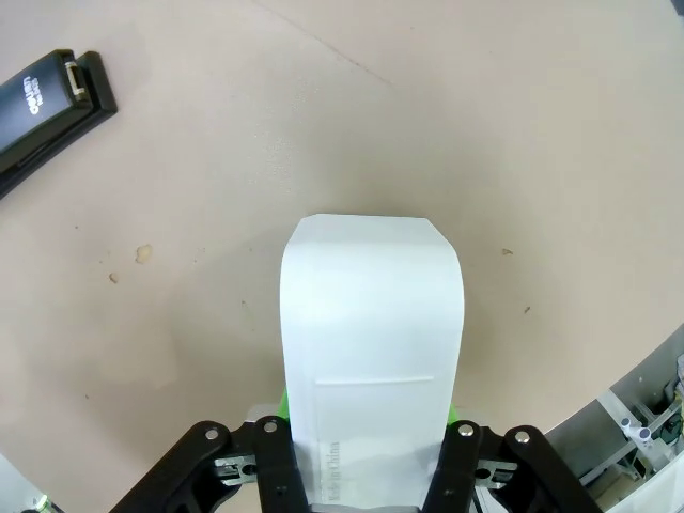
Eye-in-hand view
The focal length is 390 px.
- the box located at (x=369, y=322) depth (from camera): 3.4 inches
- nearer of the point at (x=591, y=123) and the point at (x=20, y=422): The point at (x=591, y=123)
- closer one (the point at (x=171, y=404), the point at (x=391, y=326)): The point at (x=391, y=326)
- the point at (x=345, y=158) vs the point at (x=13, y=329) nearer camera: The point at (x=345, y=158)
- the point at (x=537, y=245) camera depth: 5.9 inches
